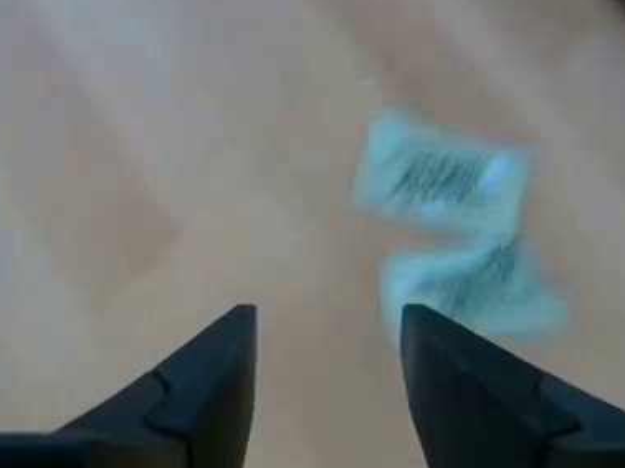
how long is the packet at column 443, row 181 actually, not in the image
Reply in plain English.
=> close to 2.3 inches
How wide do my fingers need to spread to hold the packet at column 443, row 181? Reply in plain English.
=> I'd say 1.4 inches.
How far off is the packet at column 443, row 181 from whoever took this picture? Reply in plain English.
=> I'd estimate 7.6 inches.
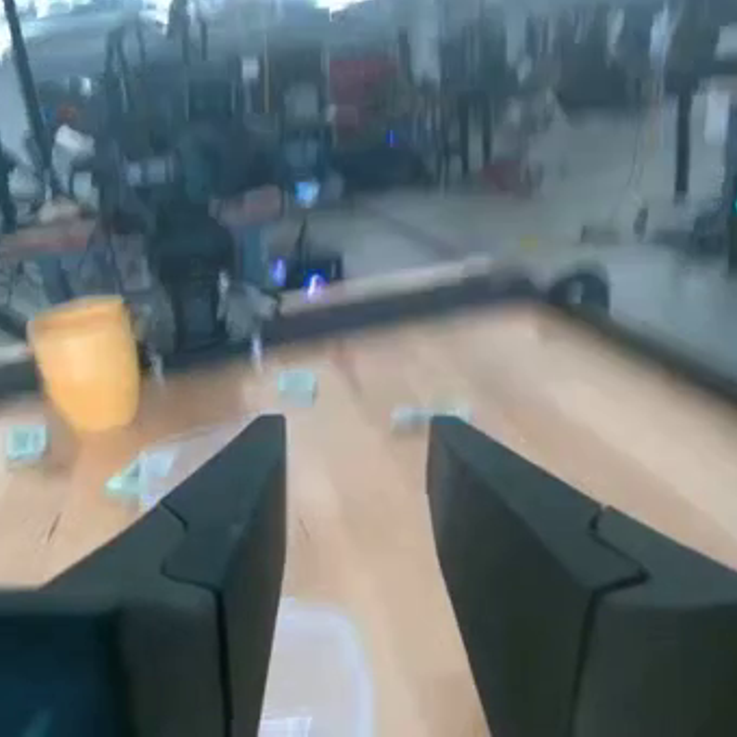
how long is the orange translucent cup at column 81, row 332 actually, not in the image
Reply in plain English.
=> close to 4.5 inches
How wide do my fingers need to spread to hold the orange translucent cup at column 81, row 332? Reply in plain English.
=> I'd say 3.2 inches.
How far off is the orange translucent cup at column 81, row 332 from whoever took this picture? Reply in plain English.
=> I'd estimate 22.7 inches.
